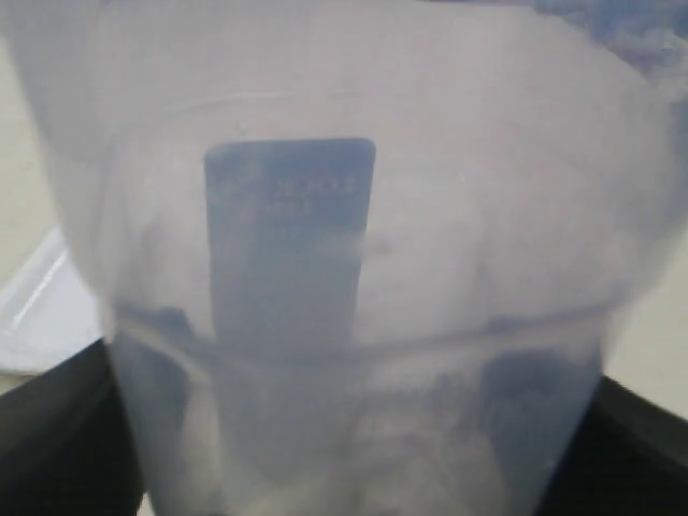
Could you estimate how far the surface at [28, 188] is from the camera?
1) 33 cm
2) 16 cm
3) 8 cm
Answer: 1)
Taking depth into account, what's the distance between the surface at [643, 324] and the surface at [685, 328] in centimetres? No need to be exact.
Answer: 2 cm
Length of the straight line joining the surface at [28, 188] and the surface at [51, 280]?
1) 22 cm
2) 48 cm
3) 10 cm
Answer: 3)
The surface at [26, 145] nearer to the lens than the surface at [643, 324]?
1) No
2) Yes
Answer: 1)
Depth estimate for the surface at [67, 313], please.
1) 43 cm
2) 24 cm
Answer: 2)
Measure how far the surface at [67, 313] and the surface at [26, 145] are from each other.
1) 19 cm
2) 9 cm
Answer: 1)
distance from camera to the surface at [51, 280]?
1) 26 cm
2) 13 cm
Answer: 1)
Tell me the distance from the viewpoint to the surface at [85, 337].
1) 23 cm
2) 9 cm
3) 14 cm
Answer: 1)
